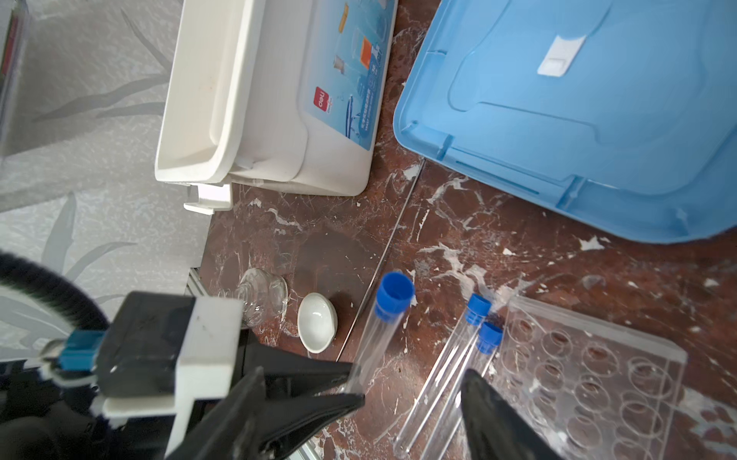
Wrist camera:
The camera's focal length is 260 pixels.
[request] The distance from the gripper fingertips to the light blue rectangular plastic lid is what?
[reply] 8.3 in
